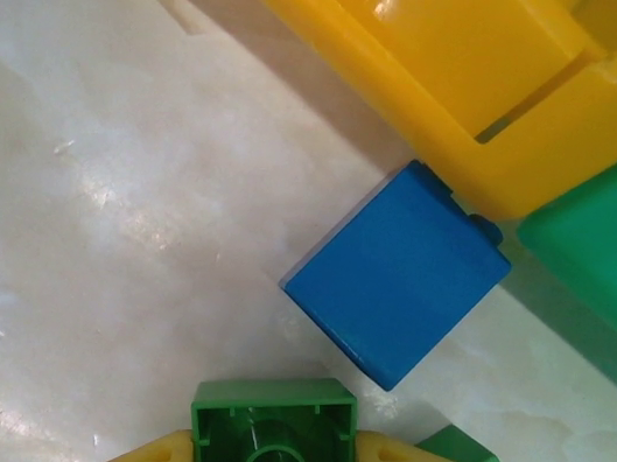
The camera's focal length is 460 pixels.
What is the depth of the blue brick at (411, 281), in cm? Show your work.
Actual span ≈ 3.1 cm
Endpoints: (350, 220), (455, 325)
Span in pixels = √((455 − 350)² + (325 − 220)²) = 148 px
Depth = focal length × actual span / span in pixels = 460 × 3.1 / 148 = 9.6 cm
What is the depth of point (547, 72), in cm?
6.7
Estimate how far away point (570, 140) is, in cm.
6.8
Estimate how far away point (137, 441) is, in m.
0.107
